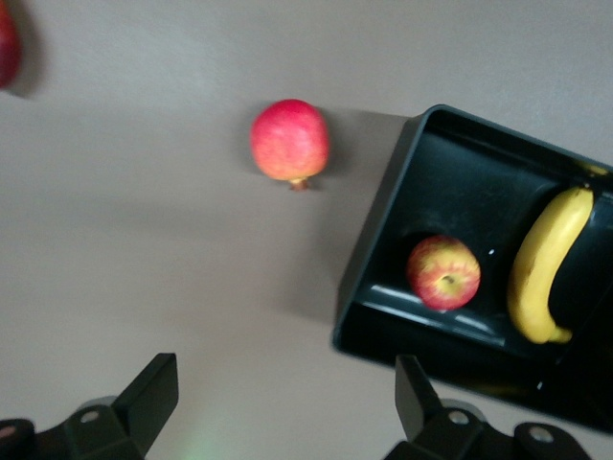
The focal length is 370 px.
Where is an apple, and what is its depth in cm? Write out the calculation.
Position in the image: (443, 270)
Endpoints: (418, 243), (468, 301)
Size in pixels = sqrt((468 - 418)^2 + (301 - 243)^2) = 77 px
Physical size ≈ 7.7 cm
Depth = focal length * physical size / size in pixels = 370 * 7.7 / 77 = 37.0 cm
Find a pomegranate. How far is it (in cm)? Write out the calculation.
Position in the image: (290, 144)
Endpoints: (254, 122), (326, 160)
Size in pixels = sqrt((326 - 254)^2 + (160 - 122)^2) = 81 px
Physical size ≈ 7.5 cm
Depth = focal length * physical size / size in pixels = 370 * 7.5 / 81 = 34.3 cm
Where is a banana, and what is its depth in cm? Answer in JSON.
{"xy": [556, 229], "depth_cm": 38.3}
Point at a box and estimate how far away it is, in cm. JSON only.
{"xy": [465, 177], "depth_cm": 40.5}
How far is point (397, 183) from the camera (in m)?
0.307
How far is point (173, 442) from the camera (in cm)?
53.9
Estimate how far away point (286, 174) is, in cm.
34.8
